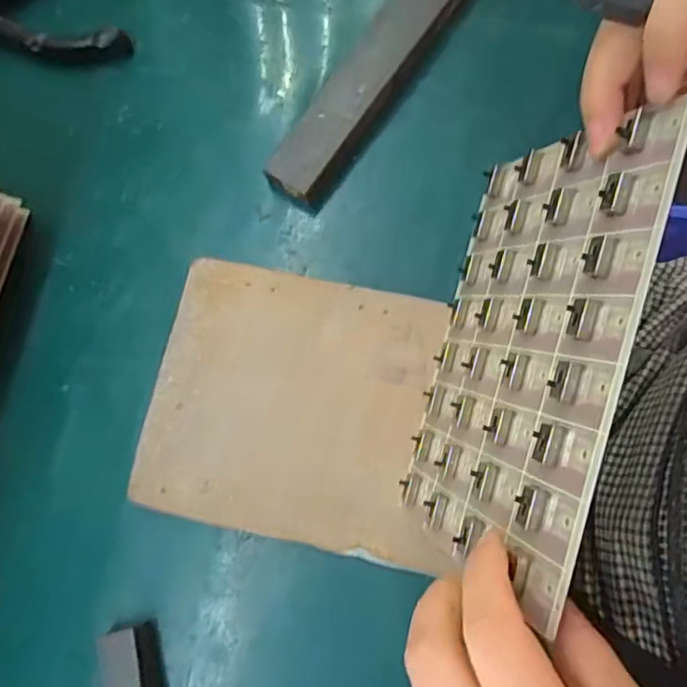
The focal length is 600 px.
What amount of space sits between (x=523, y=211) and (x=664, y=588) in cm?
21.9

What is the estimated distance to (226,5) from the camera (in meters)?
0.374

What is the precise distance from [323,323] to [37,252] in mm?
164

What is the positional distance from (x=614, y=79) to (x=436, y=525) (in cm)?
17.8

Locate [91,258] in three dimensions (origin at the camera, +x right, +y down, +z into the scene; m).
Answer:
(-0.135, -0.046, 0.345)

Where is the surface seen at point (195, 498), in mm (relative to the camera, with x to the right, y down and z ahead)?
(-70, 76, 300)

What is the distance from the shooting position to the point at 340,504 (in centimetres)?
29.1

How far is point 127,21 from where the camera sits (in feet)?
1.234

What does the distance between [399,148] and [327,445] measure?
17.0 centimetres

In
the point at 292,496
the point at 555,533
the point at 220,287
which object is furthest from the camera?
the point at 220,287

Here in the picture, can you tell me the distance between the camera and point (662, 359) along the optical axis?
393mm

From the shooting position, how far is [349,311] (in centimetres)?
31.4

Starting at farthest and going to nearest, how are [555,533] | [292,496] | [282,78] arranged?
[282,78], [292,496], [555,533]

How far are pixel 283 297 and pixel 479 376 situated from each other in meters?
0.121

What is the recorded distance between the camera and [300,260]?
0.334 m

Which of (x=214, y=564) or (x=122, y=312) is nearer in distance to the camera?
(x=214, y=564)

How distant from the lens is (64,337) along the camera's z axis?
0.340 metres

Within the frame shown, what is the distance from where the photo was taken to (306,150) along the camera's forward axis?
0.331 m

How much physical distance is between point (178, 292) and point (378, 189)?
123 mm

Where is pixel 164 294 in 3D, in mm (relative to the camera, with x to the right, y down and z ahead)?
(-95, -26, 338)

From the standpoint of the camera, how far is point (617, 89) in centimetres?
19.2

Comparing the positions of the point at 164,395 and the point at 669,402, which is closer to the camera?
the point at 164,395
